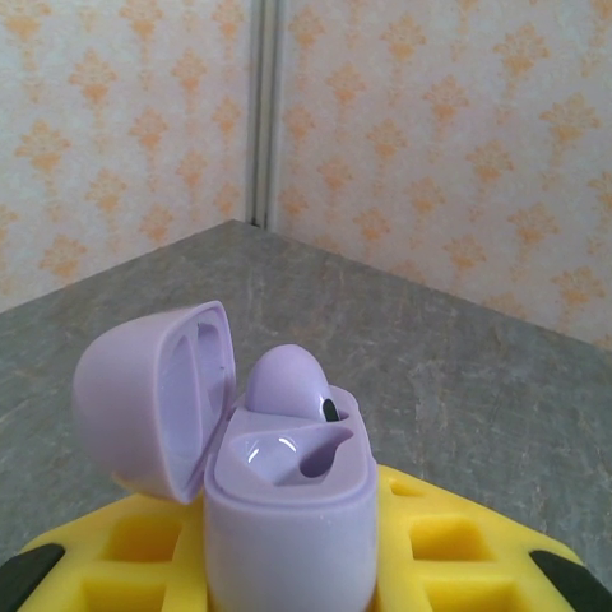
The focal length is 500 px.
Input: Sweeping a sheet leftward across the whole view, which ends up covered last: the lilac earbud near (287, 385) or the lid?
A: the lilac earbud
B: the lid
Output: B
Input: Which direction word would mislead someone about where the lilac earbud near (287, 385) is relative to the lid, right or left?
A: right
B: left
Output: B
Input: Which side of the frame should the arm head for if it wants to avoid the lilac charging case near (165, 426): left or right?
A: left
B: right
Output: B
